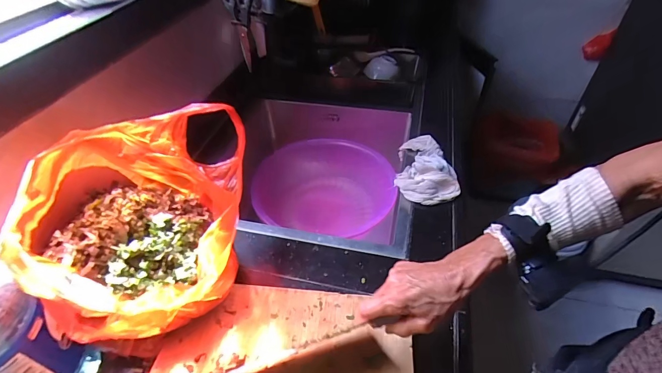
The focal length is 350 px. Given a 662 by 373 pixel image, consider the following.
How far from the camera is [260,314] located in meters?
0.489

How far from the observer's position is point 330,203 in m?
1.000

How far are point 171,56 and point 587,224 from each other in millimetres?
955

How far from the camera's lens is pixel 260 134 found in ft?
3.590

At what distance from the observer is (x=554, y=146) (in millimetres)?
1766

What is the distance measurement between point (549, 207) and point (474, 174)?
1.607 meters

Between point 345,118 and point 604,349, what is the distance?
2.513 ft

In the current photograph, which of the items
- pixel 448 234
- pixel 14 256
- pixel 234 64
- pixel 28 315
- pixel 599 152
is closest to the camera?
pixel 14 256

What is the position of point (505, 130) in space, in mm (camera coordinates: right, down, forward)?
(861, -275, 1715)

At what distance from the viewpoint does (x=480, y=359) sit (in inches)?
40.73

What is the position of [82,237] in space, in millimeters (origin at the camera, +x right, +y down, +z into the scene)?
(-310, 64, 433)

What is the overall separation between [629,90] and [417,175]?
154.6 centimetres

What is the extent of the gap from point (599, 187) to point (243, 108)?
0.878m

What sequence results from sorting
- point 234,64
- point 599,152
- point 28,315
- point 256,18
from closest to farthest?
point 28,315, point 256,18, point 234,64, point 599,152

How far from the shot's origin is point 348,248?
59.5 cm

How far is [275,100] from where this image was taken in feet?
3.161

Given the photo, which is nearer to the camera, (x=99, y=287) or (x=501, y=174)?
(x=99, y=287)

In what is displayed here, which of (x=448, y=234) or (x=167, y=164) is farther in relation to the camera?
(x=448, y=234)

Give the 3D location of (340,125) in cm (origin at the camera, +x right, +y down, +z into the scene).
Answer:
(2.9, -17.9, 102.4)

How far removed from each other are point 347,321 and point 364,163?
53.1 cm

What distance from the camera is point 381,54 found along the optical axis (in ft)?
3.744

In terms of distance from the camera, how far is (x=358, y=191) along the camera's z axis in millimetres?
960

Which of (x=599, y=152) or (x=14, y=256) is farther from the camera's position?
(x=599, y=152)
